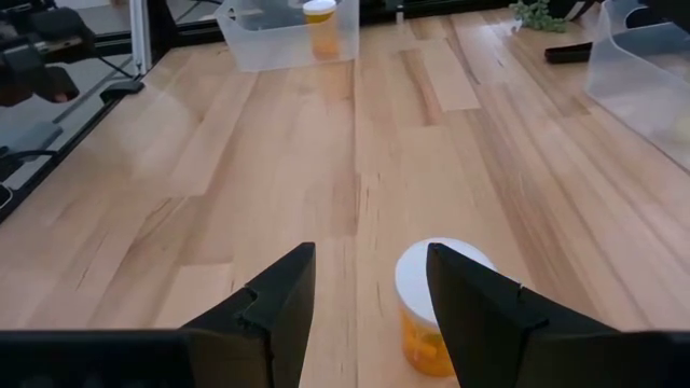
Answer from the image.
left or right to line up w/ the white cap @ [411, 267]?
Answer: right
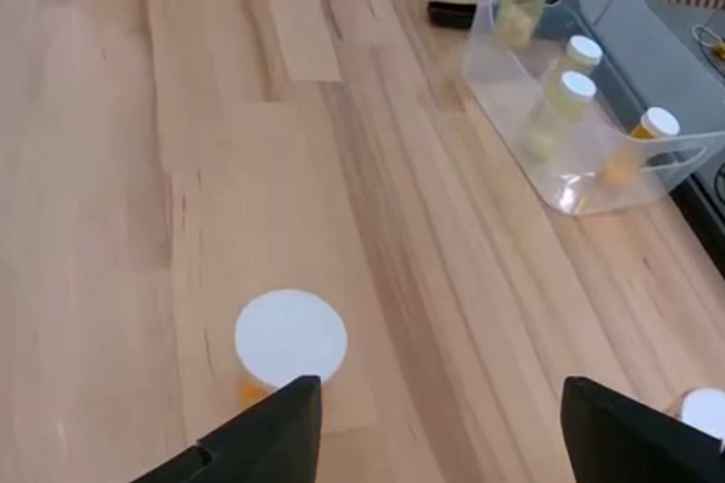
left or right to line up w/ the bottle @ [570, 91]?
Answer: right
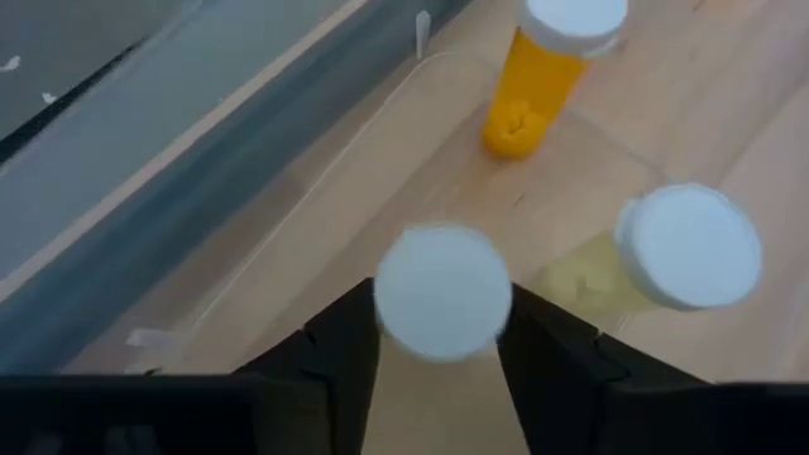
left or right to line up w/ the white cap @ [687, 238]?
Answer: right
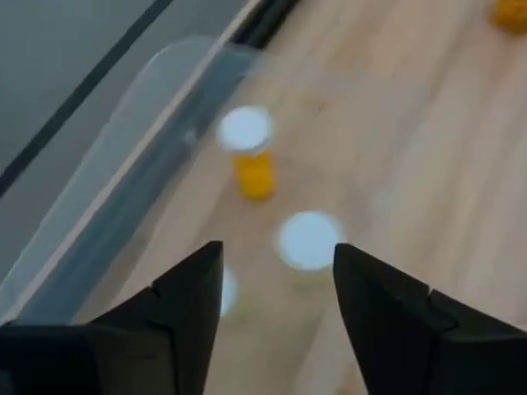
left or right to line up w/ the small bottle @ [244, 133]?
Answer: left
